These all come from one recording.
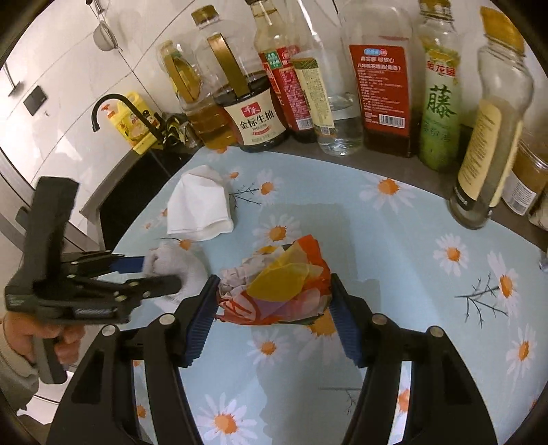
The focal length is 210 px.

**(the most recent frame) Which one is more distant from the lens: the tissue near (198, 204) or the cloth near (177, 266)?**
The tissue.

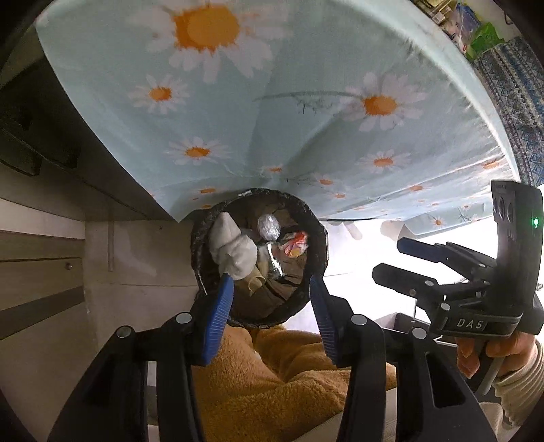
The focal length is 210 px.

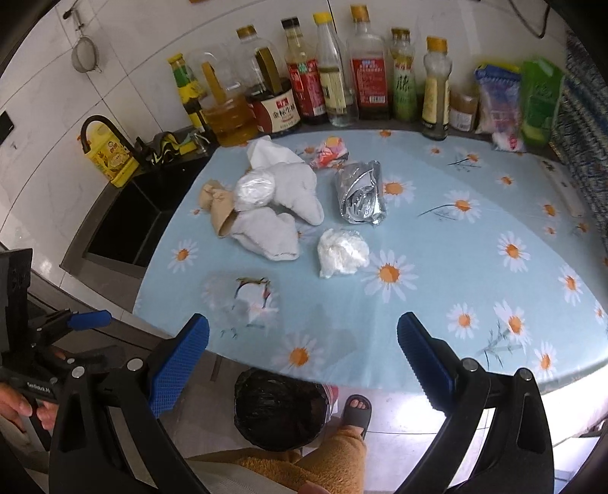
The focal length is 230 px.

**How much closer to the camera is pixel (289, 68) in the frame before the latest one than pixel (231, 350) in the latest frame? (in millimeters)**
167 millimetres.

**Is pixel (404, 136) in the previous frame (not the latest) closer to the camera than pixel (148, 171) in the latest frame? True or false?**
True.

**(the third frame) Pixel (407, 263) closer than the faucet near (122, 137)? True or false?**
True.

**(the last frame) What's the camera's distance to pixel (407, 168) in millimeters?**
325 millimetres.

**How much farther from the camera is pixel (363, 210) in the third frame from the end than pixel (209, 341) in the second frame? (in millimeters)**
130 millimetres.

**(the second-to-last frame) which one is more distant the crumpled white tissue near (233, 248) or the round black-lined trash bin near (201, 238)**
The crumpled white tissue.

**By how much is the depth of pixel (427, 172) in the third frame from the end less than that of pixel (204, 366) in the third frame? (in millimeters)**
901 millimetres.

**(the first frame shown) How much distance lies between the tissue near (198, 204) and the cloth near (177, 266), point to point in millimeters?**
87 millimetres.

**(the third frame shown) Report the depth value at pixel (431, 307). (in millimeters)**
216 millimetres.

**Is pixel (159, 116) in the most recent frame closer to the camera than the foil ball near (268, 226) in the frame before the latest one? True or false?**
False.

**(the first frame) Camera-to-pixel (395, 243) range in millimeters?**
169 millimetres.

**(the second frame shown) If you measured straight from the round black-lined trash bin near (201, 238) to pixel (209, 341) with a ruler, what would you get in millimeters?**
264 millimetres.

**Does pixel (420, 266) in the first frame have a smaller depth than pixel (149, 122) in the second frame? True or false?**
False.

